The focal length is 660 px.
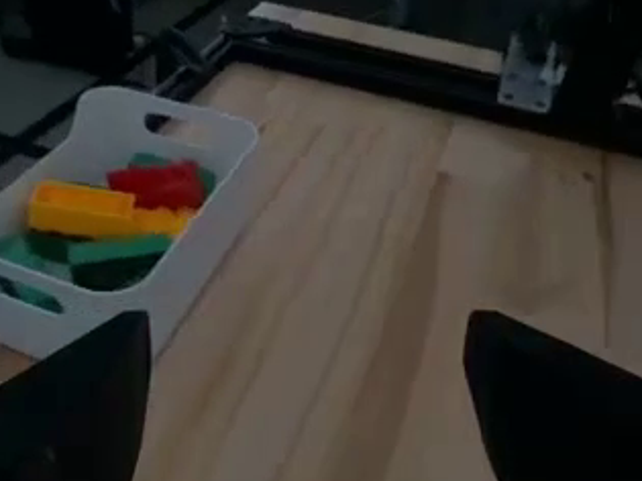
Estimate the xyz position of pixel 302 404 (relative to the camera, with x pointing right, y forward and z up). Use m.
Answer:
(-0.011, 0.383, -0.094)

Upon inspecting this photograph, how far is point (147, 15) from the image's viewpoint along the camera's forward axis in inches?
114.67

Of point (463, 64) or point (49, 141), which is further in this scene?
point (49, 141)

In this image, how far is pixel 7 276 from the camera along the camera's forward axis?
33.3 centimetres

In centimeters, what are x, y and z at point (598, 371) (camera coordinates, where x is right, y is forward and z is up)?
(3.4, 8.5, -1.6)

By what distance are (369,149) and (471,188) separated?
0.321 ft

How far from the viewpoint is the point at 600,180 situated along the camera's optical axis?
618mm

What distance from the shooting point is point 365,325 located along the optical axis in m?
0.438

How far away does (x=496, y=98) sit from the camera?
687mm

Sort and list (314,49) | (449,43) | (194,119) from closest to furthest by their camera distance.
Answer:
(194,119), (314,49), (449,43)

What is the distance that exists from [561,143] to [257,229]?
336 millimetres

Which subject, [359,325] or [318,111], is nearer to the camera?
[359,325]

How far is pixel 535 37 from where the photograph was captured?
29.48 inches

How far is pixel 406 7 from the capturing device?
2948mm

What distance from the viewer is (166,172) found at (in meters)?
0.463

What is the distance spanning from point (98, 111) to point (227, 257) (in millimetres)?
145

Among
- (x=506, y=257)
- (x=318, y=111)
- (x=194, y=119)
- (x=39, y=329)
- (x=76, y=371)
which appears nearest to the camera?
(x=76, y=371)

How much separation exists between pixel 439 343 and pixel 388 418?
7.2cm

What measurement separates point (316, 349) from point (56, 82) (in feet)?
7.736

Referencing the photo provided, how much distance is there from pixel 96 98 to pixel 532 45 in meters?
0.490

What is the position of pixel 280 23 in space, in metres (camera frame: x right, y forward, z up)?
(-0.051, 0.794, 0.263)

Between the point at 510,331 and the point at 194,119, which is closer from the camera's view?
the point at 510,331

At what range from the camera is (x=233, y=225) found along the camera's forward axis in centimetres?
46.9
